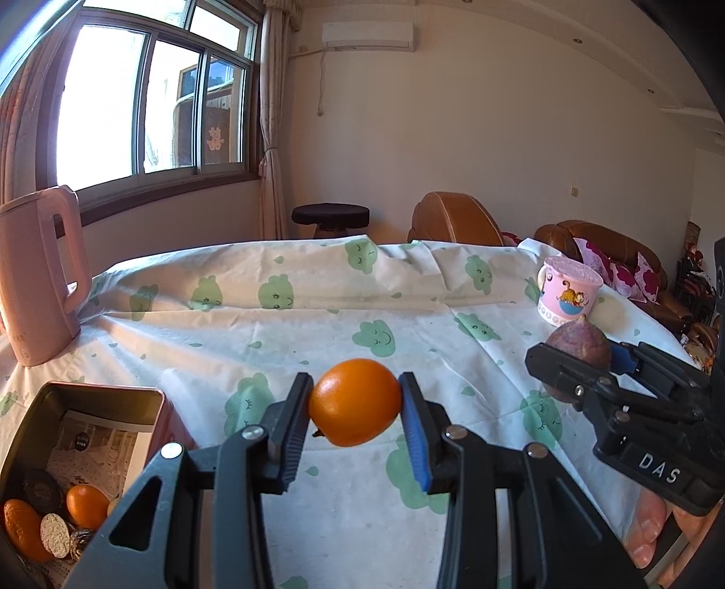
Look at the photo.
**Which one is farther, camera-wise: the surface at [289, 134] or the surface at [219, 166]?**
The surface at [289, 134]

**Of the surface at [428, 137] and the surface at [348, 480], is the latter farther from the camera?**
No

**For the surface at [335, 156] and the surface at [553, 413], whose distance to the camera is larger?**
The surface at [335, 156]

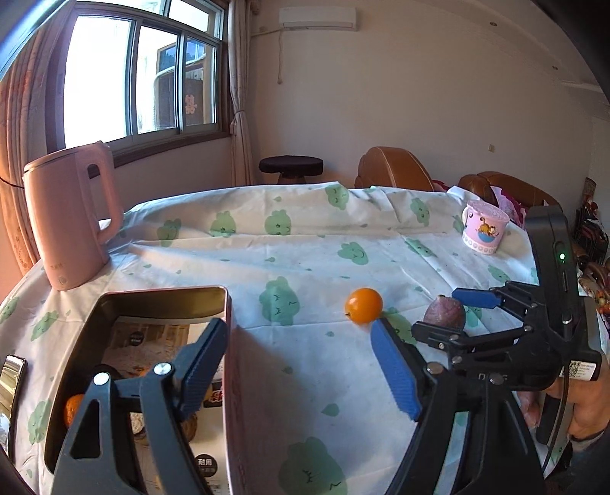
**Which one is farther, camera-wise: the surface at [247, 128] or the surface at [196, 429]?**
The surface at [247, 128]

**Of the surface at [202, 106] and the surface at [365, 197], is the latter farther from the camera?**
No

**For the surface at [368, 447] and the surface at [321, 226], whose distance to the camera is larger?**
The surface at [321, 226]

